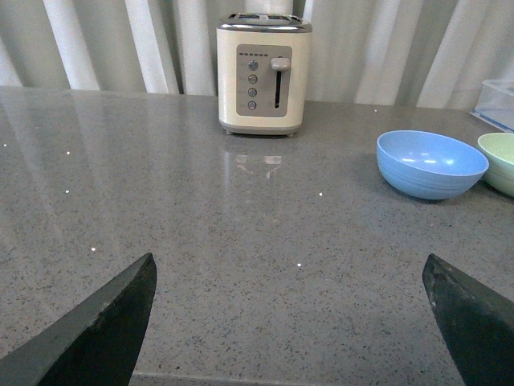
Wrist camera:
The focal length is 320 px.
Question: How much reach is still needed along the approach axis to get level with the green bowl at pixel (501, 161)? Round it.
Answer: Approx. 12 inches.

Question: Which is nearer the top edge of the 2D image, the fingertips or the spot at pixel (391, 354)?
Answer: The fingertips are closer to the top edge than the spot at pixel (391, 354).

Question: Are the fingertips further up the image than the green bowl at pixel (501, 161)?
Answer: No.

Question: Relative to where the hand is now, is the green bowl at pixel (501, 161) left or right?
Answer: Confirmed: right.

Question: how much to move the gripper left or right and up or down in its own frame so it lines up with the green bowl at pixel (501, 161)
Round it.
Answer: It's 12 inches to the right and 4 inches down.

